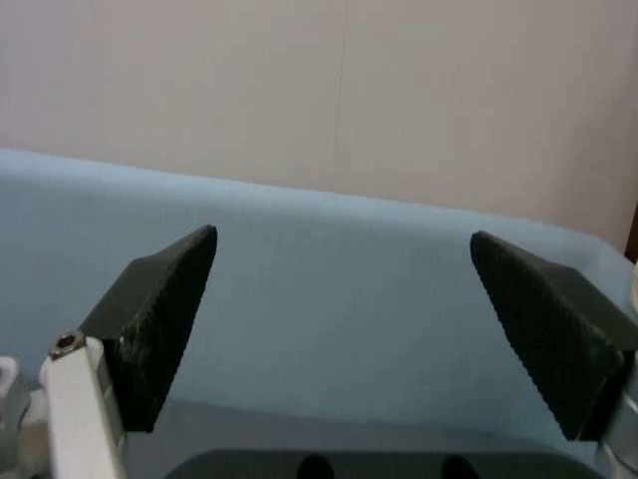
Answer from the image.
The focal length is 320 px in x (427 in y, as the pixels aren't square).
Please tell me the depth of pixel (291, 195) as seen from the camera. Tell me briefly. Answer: Somewhere near 39.0cm.
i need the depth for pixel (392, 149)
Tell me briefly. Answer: Maybe 47.1cm.
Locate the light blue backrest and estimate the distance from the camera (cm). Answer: (330, 289), 39.9cm
